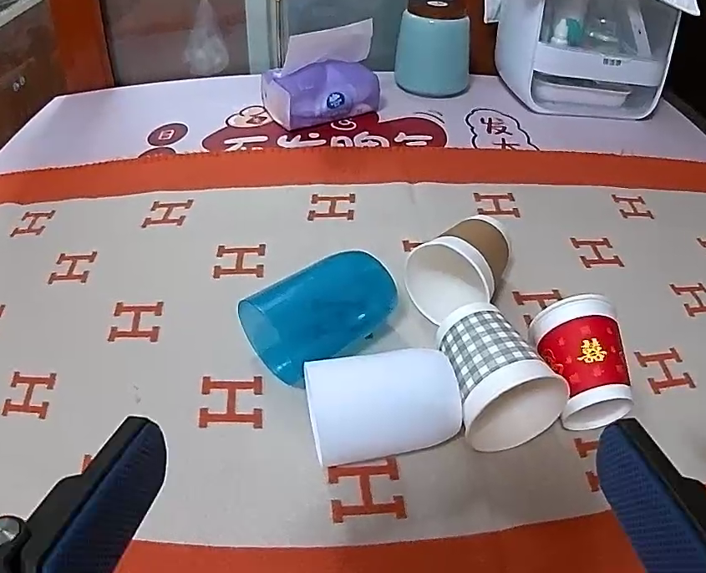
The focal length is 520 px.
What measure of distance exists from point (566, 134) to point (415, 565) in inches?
23.38

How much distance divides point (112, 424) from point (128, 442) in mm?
273

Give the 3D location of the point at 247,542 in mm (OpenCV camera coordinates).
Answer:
(-64, 154, 278)

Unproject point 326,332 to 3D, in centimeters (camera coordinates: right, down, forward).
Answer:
(-1.8, 3.1, 34.5)

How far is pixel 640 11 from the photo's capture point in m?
0.56

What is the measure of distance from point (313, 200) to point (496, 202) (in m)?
0.19

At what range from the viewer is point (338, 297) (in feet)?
1.16

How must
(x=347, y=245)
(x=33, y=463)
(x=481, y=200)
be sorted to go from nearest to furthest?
(x=33, y=463), (x=347, y=245), (x=481, y=200)

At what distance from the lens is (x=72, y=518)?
0.244 feet

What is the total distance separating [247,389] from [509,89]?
639mm

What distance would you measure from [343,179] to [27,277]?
349 millimetres

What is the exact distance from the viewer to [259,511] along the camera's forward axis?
293 millimetres

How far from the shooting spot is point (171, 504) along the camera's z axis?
0.958 ft

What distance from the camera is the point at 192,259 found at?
45.5cm

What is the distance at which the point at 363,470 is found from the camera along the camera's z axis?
1.032ft

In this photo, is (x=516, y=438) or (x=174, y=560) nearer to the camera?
(x=174, y=560)

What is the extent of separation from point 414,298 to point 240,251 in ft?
0.55

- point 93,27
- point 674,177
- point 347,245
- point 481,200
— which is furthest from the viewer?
point 93,27

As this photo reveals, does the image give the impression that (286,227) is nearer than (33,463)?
No

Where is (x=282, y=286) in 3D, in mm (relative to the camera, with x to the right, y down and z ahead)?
(-48, 0, 351)

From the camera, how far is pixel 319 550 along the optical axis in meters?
0.28

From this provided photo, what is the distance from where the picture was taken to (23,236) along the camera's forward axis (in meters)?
0.48

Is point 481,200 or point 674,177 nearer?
point 481,200
